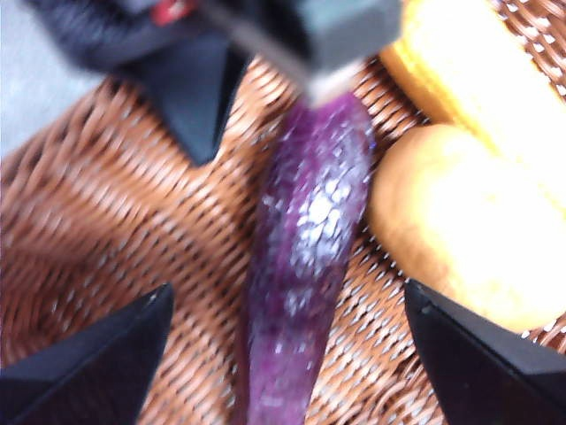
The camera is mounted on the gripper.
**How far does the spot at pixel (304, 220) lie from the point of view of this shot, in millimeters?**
128 millimeters

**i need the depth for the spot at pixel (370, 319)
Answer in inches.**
6.7 inches

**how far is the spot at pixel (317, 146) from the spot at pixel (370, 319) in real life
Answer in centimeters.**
8.1 centimeters

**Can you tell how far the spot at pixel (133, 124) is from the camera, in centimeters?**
15.8 centimeters

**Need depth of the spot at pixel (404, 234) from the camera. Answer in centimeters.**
13.8 centimeters

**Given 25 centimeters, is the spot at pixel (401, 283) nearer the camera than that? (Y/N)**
Y

